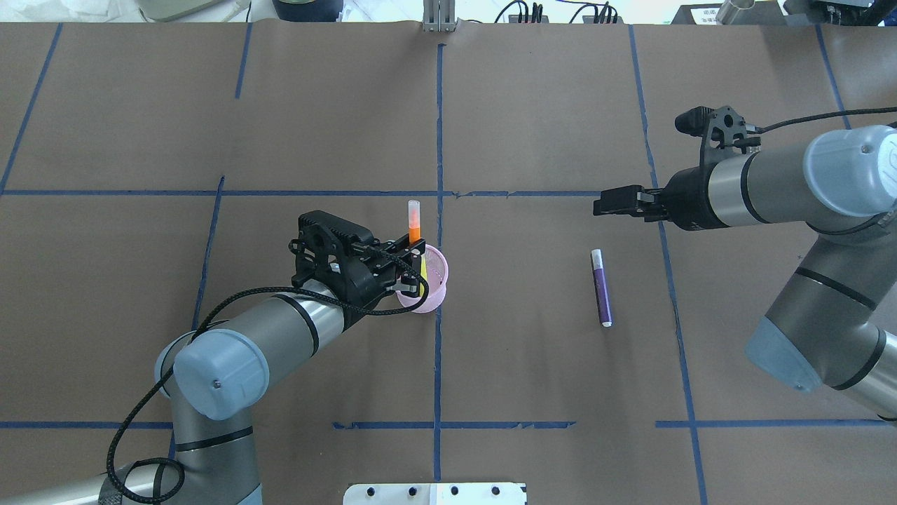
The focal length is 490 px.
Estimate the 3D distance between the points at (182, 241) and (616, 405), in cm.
77.9
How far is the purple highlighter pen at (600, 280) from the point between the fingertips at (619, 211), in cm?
16.8
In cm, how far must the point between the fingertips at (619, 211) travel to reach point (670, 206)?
12.9
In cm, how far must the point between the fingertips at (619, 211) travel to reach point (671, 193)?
13.3
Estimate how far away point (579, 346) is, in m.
0.800
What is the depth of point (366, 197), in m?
0.894
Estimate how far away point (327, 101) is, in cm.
97.3
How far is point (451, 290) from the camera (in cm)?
83.2
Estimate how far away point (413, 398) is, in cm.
76.8
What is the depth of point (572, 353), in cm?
79.5
